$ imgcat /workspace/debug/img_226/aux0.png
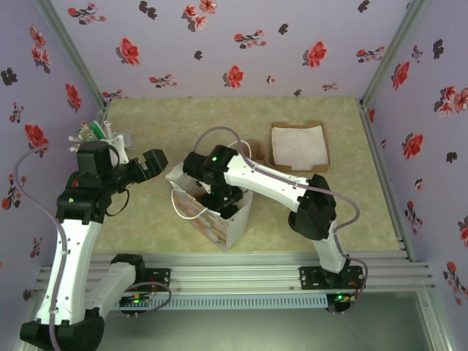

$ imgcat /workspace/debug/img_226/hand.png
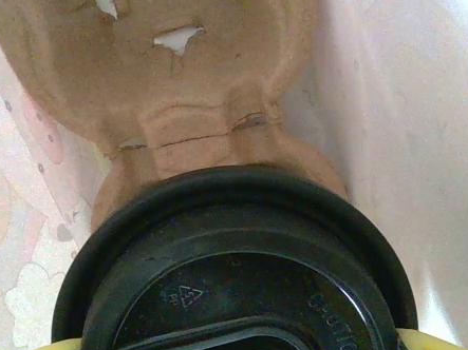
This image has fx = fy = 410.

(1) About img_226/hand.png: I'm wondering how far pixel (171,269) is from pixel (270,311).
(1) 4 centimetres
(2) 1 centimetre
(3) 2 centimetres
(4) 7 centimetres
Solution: 3
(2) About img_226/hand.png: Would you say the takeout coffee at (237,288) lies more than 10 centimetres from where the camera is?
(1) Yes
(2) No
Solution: 2
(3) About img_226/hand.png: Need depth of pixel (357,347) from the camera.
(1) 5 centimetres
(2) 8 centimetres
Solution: 2
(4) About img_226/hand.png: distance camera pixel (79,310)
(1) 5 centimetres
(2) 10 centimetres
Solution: 2
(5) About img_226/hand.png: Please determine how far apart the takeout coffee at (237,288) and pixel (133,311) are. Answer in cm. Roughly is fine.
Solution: 2 centimetres
